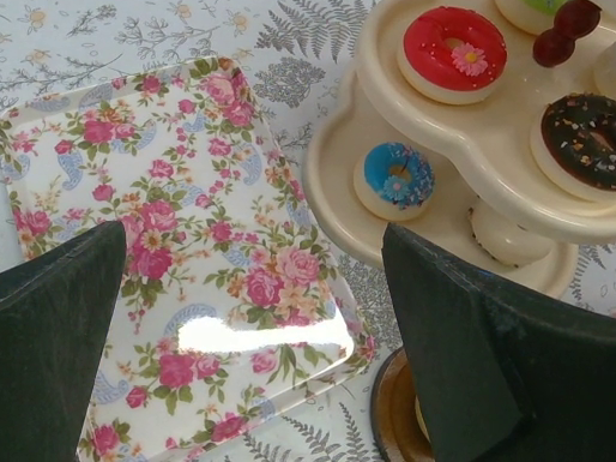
Operator: If one arm comes in from the left edge of the photo and another from the right, which arm is farther from the red donut at pixel (469, 66), left or right?
Robot: Left.
Operator: If I poke the red donut at pixel (469, 66) on its left side, will it slide toward the centre of the photo?
Robot: No.
